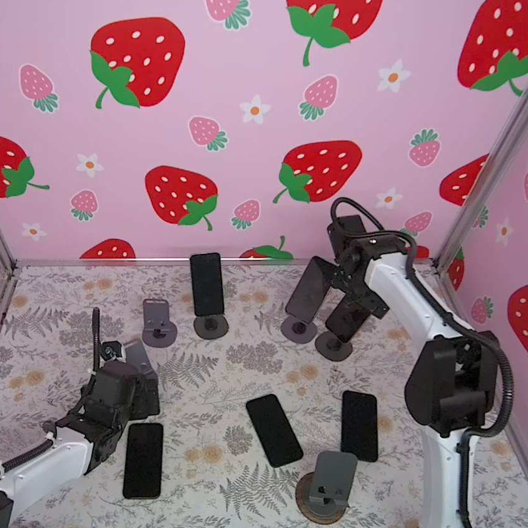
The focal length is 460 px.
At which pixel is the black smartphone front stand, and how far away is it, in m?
(279, 444), 0.907 m
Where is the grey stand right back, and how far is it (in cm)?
(293, 328), 110.0 cm
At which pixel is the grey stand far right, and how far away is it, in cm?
(328, 344), 107.0 cm
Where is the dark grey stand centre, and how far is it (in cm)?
(209, 327), 110.0 cm
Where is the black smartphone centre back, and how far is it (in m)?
(206, 273), 1.016 m
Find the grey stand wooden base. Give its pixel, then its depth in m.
(323, 495), 0.794 m
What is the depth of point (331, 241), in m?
0.854
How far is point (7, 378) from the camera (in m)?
1.013
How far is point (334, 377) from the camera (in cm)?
101.4
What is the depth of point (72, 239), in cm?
122.2
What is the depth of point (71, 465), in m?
0.587
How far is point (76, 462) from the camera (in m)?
0.592
